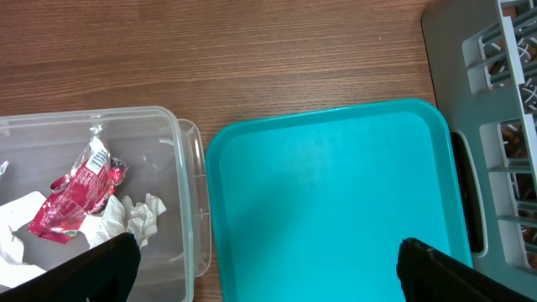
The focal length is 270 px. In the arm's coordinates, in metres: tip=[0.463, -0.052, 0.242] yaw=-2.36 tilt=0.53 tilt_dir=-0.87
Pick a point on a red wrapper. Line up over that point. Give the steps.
Red wrapper: at (82, 190)
Spot straight below the gripper: (258, 193)
Gap right in the image ≈ -0.194 m
Gap up in the image ≈ 0.004 m
Image right, in the arm's axes = (cos(yaw), sin(yaw)) = (cos(-2.36), sin(-2.36)) = (-0.710, -0.704)
Image up, in the arm's axes = (-sin(yaw), cos(yaw)) = (0.704, -0.710)
Move = gap right × image right + gap up × image up = -0.194 × (-0.710, -0.704) + 0.004 × (0.704, -0.710) = (0.141, 0.134) m
New position = tip + move = (0.463, -0.052) + (0.141, 0.134) = (0.604, 0.082) m
Length of the move = √(0.141² + 0.134²) = 0.195 m
Lined up before the move (within 0.02 m)? 0.195 ≥ 0.02, so no
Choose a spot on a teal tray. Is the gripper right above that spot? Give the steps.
Teal tray: at (332, 179)
Spot straight below the gripper: (258, 193)
Gap right in the image ≈ 0.093 m
Gap up in the image ≈ 0.017 m
Image right, in the arm's axes = (cos(yaw), sin(yaw)) = (cos(-2.36), sin(-2.36)) = (-0.710, -0.704)
Image up, in the arm's axes = (-sin(yaw), cos(yaw)) = (0.704, -0.710)
Move = gap right × image right + gap up × image up = 0.093 × (-0.710, -0.704) + 0.017 × (0.704, -0.710) = (-0.054, -0.078) m
New position = tip + move = (0.463, -0.052) + (-0.054, -0.078) = (0.409, -0.130) m
Length of the move = √((-0.054)² + (-0.078)²) = 0.095 m
Lined up (within 0.02 m)? 0.095 ≥ 0.02, so no
